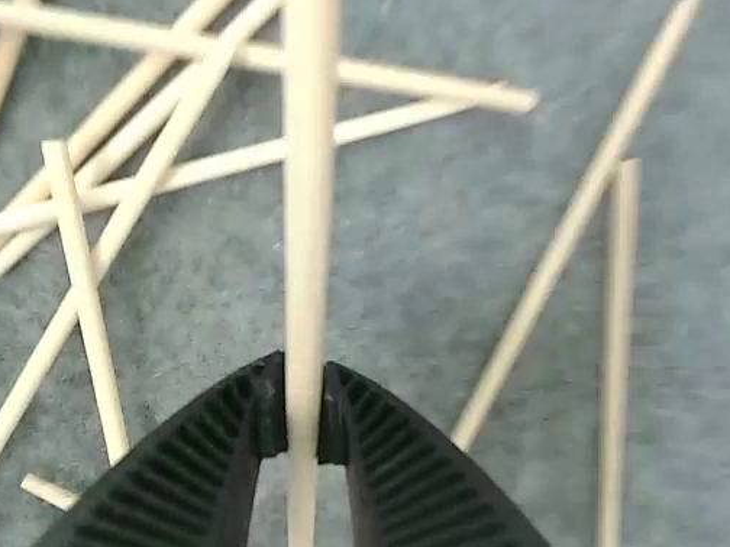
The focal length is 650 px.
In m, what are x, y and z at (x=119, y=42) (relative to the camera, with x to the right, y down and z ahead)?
(-0.061, -0.058, 0.163)

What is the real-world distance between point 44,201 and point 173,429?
0.299 feet

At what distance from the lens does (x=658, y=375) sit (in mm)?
225

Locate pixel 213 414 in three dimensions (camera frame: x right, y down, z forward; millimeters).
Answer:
(-27, 25, 115)

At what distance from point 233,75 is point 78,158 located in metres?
0.046

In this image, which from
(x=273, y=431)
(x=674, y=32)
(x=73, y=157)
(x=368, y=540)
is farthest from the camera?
(x=674, y=32)

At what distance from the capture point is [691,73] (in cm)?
20.0

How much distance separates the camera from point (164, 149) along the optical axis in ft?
0.547

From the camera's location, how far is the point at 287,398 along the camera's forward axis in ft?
0.412

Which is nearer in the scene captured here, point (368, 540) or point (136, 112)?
point (368, 540)

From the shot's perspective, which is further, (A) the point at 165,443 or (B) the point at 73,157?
(B) the point at 73,157

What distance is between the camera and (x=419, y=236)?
19.5cm

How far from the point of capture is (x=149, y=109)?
0.168 metres

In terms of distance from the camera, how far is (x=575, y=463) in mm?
226

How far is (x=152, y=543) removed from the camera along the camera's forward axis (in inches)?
3.32

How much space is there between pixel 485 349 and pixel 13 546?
154 mm

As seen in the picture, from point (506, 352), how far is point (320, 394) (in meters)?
0.098

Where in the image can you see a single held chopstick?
(307, 143)
